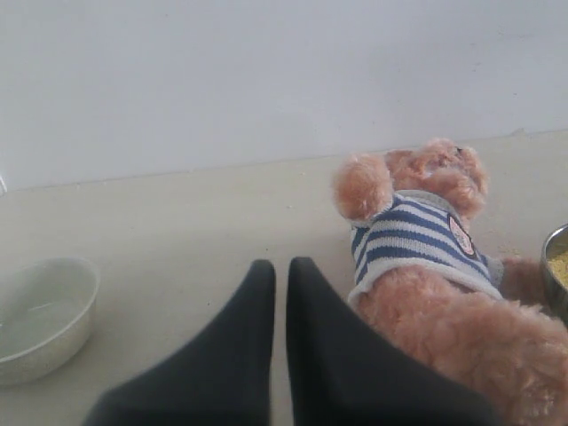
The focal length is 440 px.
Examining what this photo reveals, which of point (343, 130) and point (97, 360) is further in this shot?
point (343, 130)

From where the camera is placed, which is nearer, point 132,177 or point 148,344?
point 148,344

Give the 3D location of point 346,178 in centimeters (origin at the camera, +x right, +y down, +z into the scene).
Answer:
(4.9, -1.1, 33.2)

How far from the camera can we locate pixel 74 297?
433 mm

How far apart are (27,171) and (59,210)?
0.140m

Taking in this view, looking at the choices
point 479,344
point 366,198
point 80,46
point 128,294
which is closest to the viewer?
point 479,344

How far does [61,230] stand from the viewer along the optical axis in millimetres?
616

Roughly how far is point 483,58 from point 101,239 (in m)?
0.621

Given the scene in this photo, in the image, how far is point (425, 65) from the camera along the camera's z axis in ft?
2.249

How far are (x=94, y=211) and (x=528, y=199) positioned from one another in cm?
59.8

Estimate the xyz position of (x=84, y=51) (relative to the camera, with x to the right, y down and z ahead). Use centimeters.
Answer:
(-29.6, -21.2, 66.1)

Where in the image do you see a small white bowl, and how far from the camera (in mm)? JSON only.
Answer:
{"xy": [40, 314], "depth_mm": 428}

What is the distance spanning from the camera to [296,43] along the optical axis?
2.173ft

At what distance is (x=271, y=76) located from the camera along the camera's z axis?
687 mm

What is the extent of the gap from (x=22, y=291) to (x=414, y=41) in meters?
0.606

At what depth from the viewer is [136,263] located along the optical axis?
20.36 inches

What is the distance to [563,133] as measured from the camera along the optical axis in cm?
72.7

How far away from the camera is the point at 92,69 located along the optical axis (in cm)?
67.4
